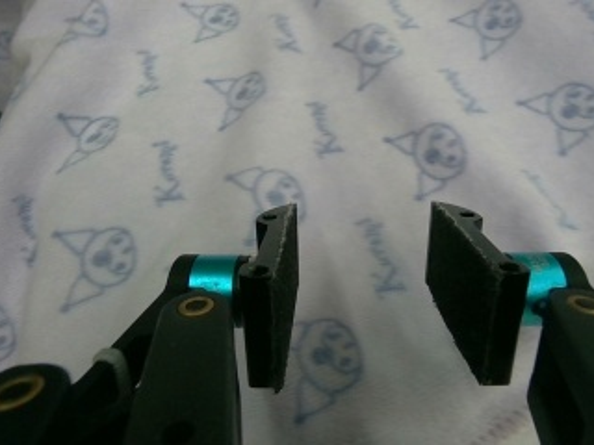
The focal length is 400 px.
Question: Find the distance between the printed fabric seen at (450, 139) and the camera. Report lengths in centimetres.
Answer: 16.8 cm

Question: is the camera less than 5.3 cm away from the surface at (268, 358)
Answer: No

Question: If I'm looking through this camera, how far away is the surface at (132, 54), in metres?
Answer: 0.213 m

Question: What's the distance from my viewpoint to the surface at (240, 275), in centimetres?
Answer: 7.5 cm

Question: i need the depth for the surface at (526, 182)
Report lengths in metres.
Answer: 0.158 m

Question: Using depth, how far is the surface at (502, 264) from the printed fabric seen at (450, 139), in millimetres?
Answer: 108 mm

